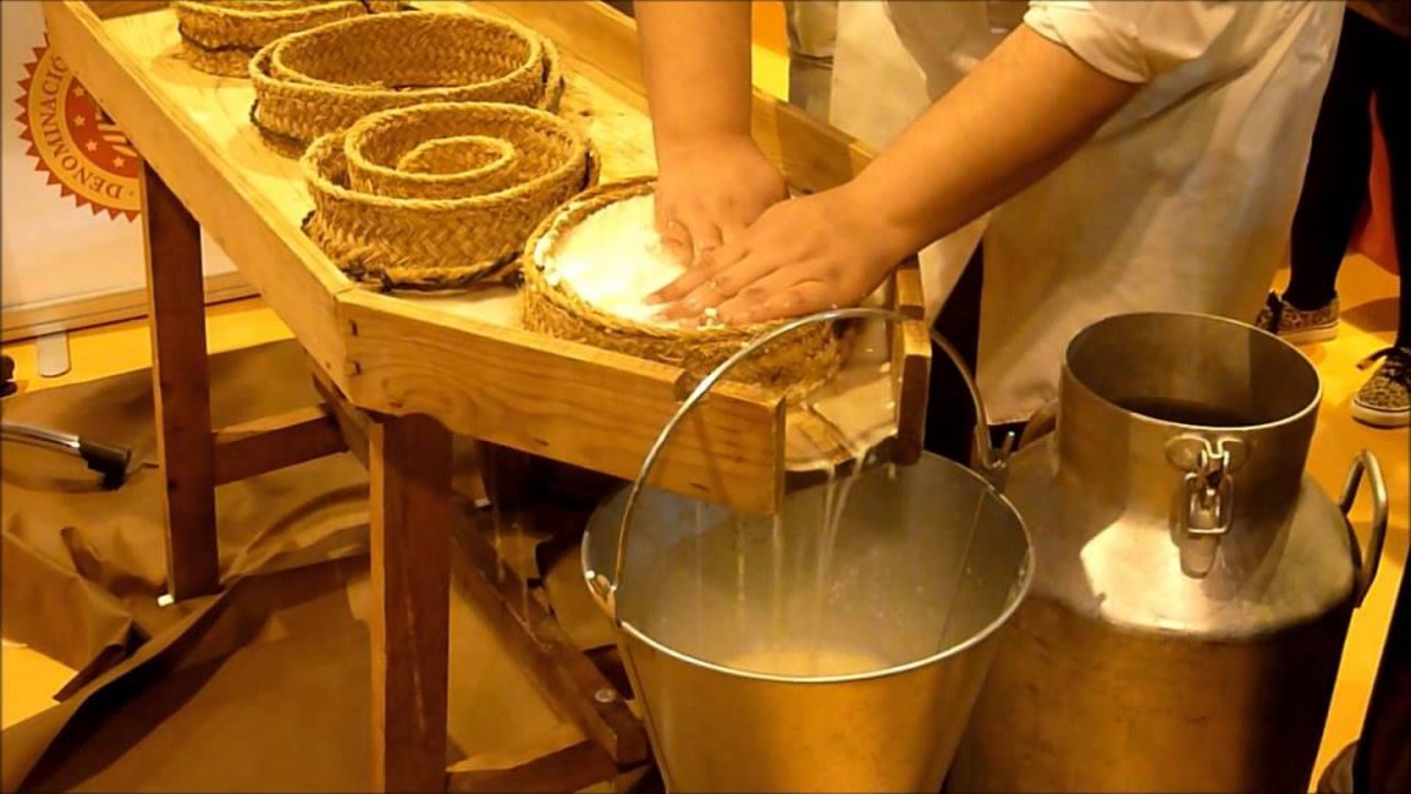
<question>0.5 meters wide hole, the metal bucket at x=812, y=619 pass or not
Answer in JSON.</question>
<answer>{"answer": true}</answer>
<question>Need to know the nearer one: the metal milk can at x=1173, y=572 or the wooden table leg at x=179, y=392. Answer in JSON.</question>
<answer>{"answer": "metal milk can"}</answer>
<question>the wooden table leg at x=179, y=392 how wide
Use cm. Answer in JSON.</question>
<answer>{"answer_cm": 5.4}</answer>
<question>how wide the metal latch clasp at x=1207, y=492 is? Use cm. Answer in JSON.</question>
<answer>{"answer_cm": 3.6}</answer>
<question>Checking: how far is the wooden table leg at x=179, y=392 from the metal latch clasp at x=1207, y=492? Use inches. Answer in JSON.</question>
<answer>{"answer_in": 43.2}</answer>
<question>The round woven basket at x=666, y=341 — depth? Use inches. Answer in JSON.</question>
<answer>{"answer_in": 60.6}</answer>
